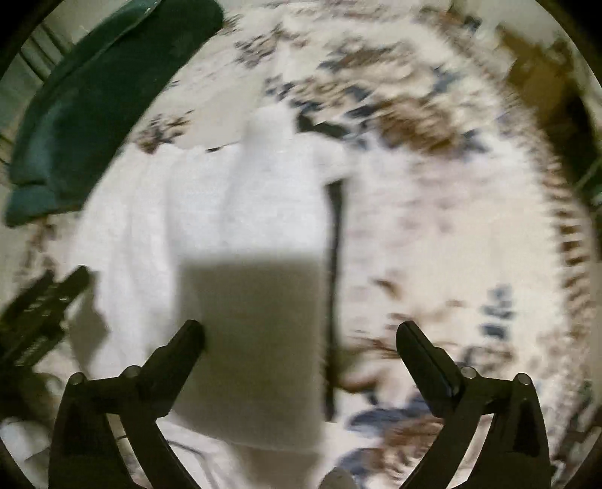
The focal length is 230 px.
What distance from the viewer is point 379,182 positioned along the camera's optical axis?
6.94 inches

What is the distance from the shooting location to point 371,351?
0.14 metres

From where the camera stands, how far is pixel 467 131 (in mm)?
184

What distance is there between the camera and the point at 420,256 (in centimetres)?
15.7

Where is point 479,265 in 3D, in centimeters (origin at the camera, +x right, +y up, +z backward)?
(15.0, -0.8, -14.8)

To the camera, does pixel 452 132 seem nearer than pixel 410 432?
No

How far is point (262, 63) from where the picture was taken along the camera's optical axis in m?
0.25

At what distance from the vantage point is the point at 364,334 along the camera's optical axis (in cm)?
14.8

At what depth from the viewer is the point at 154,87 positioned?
293 mm

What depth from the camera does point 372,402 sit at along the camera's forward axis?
0.13 m

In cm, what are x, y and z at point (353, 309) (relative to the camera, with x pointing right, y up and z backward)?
(3.8, -3.7, -15.3)

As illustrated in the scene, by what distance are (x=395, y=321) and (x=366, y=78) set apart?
27.8 centimetres

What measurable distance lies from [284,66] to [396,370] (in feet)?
1.21

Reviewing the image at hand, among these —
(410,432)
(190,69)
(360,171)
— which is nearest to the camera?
(410,432)

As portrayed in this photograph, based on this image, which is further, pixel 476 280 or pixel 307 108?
pixel 307 108

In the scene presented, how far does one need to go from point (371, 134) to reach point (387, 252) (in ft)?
0.38

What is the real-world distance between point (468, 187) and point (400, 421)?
0.21 meters

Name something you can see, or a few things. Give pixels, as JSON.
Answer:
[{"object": "garment", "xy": [233, 211]}]
